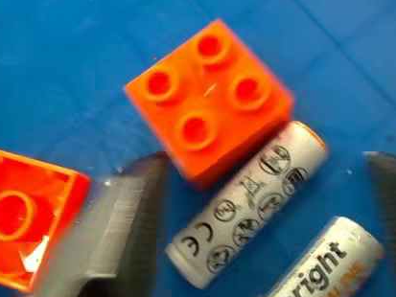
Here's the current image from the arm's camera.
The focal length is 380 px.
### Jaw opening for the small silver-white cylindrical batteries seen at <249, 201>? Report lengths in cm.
The small silver-white cylindrical batteries seen at <249, 201>: about 1.4 centimeters.

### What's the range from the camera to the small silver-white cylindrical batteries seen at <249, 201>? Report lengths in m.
Estimated at 0.099 meters.

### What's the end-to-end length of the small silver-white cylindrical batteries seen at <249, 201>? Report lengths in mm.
It's about 51 millimeters long.

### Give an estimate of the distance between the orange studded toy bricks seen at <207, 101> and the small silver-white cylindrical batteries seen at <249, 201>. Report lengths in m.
~0.028 meters

